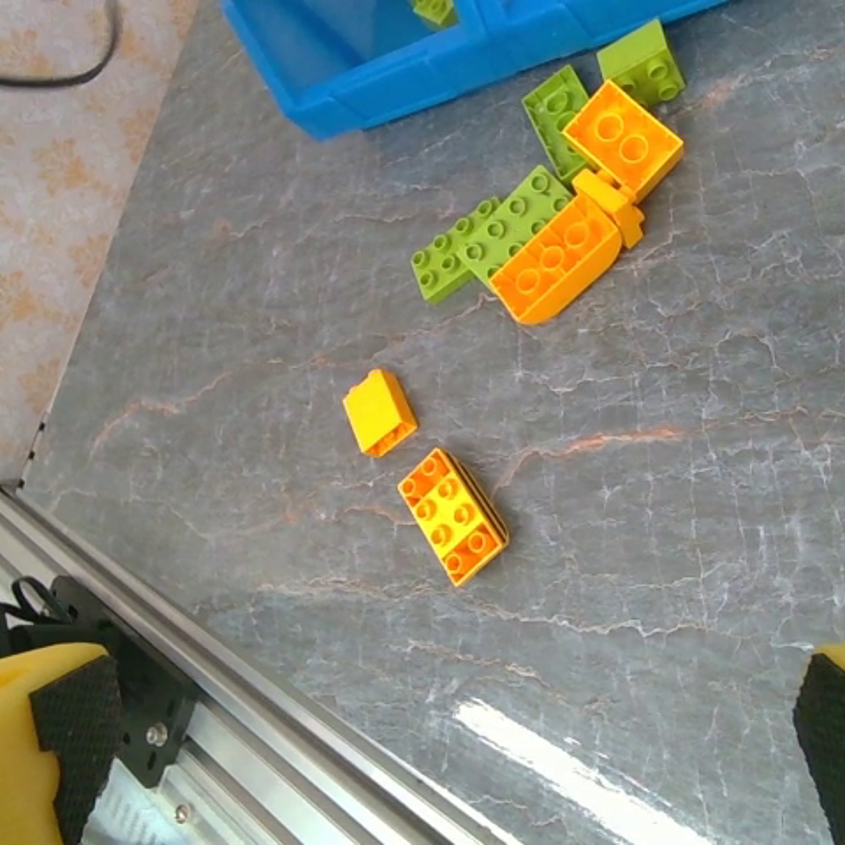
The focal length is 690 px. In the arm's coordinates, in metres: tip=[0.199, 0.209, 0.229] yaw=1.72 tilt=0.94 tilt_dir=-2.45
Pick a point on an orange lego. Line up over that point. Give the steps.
Orange lego: pixel (613, 131)
Where the gripper would land: (779, 649)
Offset right in the image ≈ -0.035 m
Offset up in the image ≈ 0.232 m
Image right, in the arm's axes = (cos(yaw), sin(yaw)) = (cos(1.72), sin(1.72)) = (-0.149, 0.989)
Image up, in the arm's axes = (-sin(yaw), cos(yaw)) = (-0.989, -0.149)
Move = offset right × image right + offset up × image up = -0.035 × (-0.149, 0.989) + 0.232 × (-0.989, -0.149) = (-0.224, -0.069) m
Goal = tip + move = (0.199, 0.209) + (-0.224, -0.069) = (-0.025, 0.140) m
Distance to move = √((-0.224)² + (-0.069)²) = 0.234 m
Lined up already (within 0.02 m)? 0.234 ≥ 0.02, so no
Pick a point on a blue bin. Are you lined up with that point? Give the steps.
Blue bin: pixel (370, 78)
Where the gripper would land: (779, 649)
Offset right in the image ≈ -0.164 m
Offset up in the image ≈ 0.312 m
Image right, in the arm's axes = (cos(yaw), sin(yaw)) = (cos(1.72), sin(1.72)) = (-0.149, 0.989)
Image up, in the arm's axes = (-sin(yaw), cos(yaw)) = (-0.989, -0.149)
Move = offset right × image right + offset up × image up = -0.164 × (-0.149, 0.989) + 0.312 × (-0.989, -0.149) = (-0.284, -0.209) m
Goal = tip + move = (0.199, 0.209) + (-0.284, -0.209) = (-0.085, 0.000) m
Distance to move = √((-0.284)² + (-0.209)²) = 0.353 m
Lined up (within 0.02 m)? 0.353 ≥ 0.02, so no
